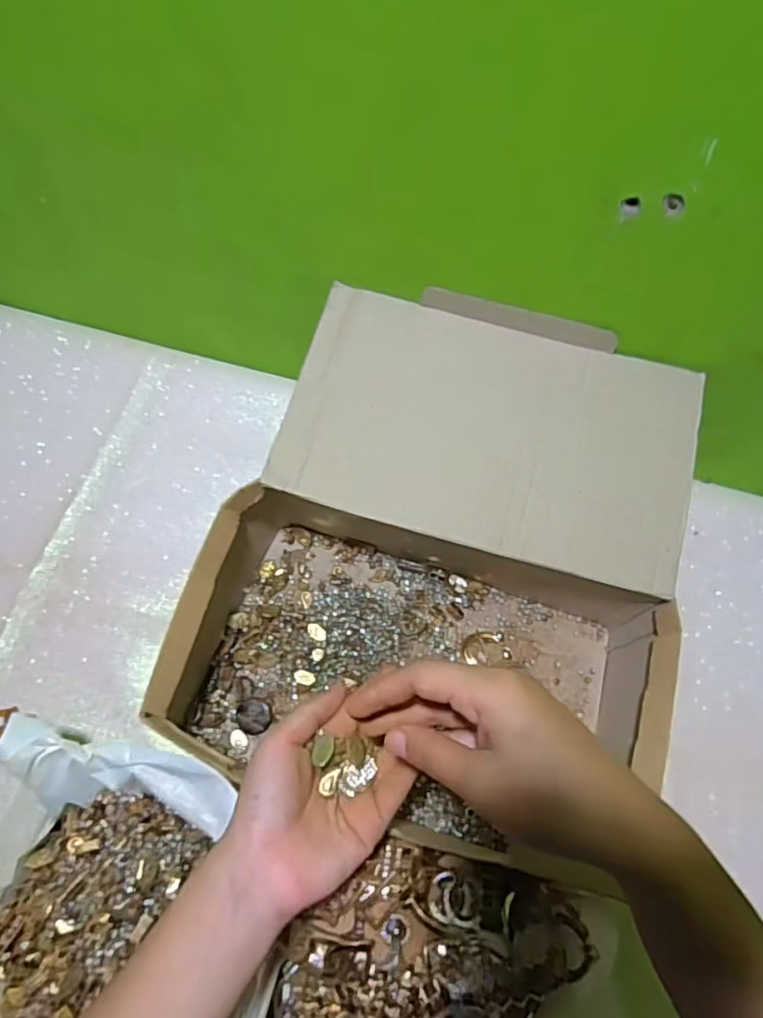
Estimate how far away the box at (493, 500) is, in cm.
48.0
